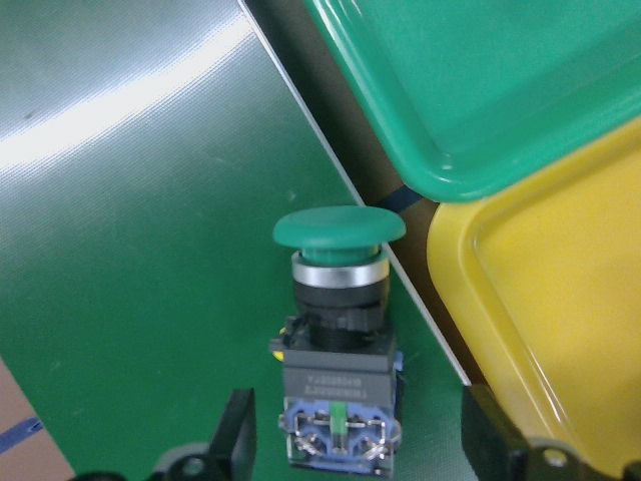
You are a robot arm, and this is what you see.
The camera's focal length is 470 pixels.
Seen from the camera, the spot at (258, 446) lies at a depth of 6.8 inches.
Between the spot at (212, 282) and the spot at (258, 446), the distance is 2.5 inches.
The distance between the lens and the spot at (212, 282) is 6.6 inches.
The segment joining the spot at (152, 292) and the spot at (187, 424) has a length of 2.0 inches.
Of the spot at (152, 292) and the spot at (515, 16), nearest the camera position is the spot at (152, 292).
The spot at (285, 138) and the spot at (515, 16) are 4.8 inches apart.
